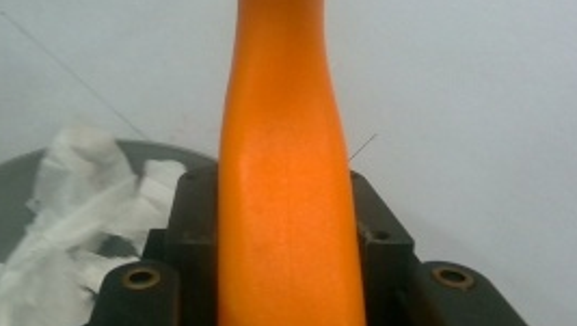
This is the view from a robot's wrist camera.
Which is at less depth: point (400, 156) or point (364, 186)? The closer one is point (364, 186).
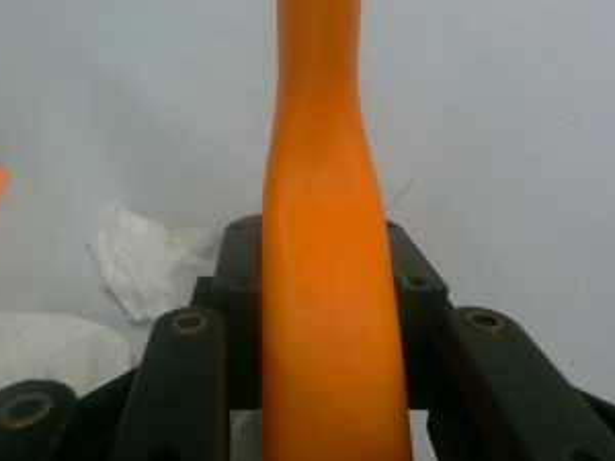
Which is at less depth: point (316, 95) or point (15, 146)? The closer one is point (316, 95).
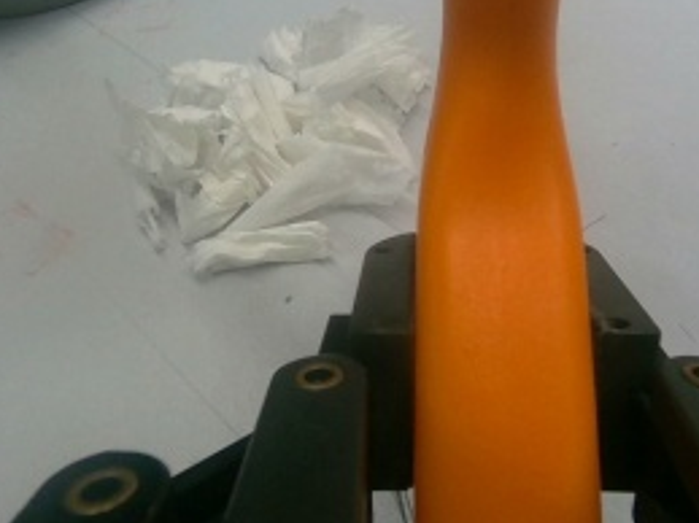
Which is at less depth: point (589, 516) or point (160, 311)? The closer one is point (589, 516).
